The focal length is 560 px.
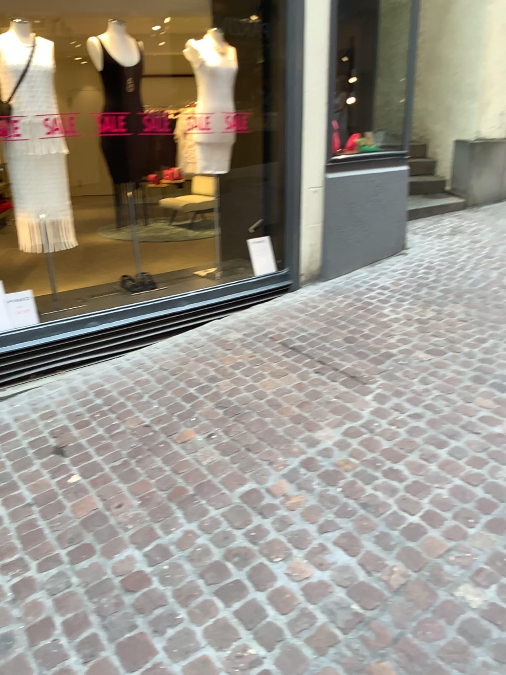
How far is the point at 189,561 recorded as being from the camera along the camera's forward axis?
6.63 feet

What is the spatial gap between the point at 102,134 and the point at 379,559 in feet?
9.54

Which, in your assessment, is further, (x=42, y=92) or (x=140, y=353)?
(x=140, y=353)

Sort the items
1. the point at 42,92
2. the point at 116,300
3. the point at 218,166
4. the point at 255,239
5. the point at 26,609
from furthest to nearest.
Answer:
the point at 255,239 > the point at 218,166 > the point at 116,300 > the point at 42,92 > the point at 26,609

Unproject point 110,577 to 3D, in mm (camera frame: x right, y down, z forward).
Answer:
(-501, 877, 1979)

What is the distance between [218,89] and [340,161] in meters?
1.37

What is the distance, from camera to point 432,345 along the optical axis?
344cm

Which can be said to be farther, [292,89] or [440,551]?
[292,89]

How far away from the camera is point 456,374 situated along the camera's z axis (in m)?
3.10

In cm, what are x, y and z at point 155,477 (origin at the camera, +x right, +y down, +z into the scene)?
(-43, 65, 248)

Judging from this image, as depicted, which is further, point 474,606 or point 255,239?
point 255,239

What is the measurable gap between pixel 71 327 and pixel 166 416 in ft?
3.39

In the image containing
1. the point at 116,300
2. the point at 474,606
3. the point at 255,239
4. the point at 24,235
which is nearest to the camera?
the point at 474,606

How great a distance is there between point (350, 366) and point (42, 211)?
209 centimetres

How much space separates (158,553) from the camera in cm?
206

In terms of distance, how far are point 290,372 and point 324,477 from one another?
0.95m

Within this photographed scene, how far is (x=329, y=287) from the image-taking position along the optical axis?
14.7 ft

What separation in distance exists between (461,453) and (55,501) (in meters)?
1.77

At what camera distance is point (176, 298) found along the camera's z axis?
160 inches

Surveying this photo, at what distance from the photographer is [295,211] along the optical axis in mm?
4402

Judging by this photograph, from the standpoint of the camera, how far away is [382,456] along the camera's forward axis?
2494 millimetres

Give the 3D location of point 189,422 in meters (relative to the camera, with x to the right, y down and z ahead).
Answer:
(-0.32, 0.47, 2.87)

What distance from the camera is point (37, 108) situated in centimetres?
319
